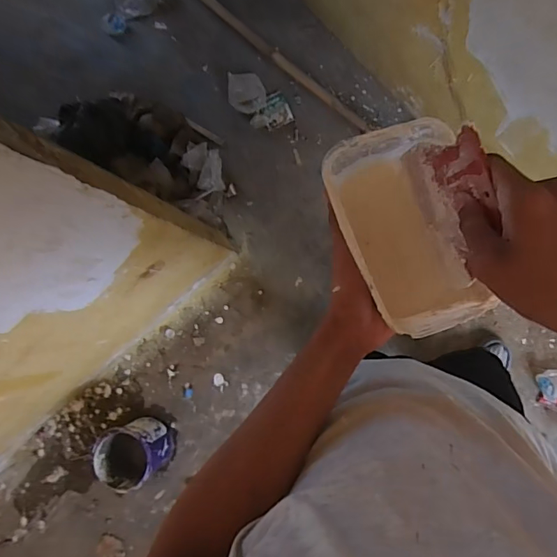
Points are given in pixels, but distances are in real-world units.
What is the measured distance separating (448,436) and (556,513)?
0.300ft

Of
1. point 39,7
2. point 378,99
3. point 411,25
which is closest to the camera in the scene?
point 411,25

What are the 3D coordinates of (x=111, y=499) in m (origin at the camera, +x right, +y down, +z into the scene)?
(-0.521, 0.688, 1.448)

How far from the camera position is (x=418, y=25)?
1.018 metres

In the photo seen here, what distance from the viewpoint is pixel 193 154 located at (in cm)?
145.4

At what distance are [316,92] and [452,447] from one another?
1.305m

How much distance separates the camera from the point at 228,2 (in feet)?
4.957

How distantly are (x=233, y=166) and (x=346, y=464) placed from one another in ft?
4.177

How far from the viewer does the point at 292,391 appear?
40.4 cm

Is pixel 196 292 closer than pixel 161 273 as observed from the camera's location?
No

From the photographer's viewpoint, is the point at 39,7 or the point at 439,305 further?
the point at 39,7

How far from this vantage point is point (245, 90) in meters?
1.490

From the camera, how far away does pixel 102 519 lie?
1440mm

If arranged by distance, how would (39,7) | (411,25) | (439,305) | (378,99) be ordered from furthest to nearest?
(39,7), (378,99), (411,25), (439,305)

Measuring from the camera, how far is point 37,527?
4.758 ft

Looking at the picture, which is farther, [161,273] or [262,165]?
[262,165]

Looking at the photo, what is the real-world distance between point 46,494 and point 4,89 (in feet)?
4.322

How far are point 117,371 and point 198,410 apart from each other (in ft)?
0.945

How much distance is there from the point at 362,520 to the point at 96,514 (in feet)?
4.659

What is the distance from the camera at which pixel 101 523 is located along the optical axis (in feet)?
4.716

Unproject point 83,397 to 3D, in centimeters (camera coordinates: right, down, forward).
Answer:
(-62.0, 38.0, 147.4)

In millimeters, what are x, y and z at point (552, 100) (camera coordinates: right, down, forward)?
(525, -341, 844)

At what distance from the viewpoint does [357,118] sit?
4.636 feet
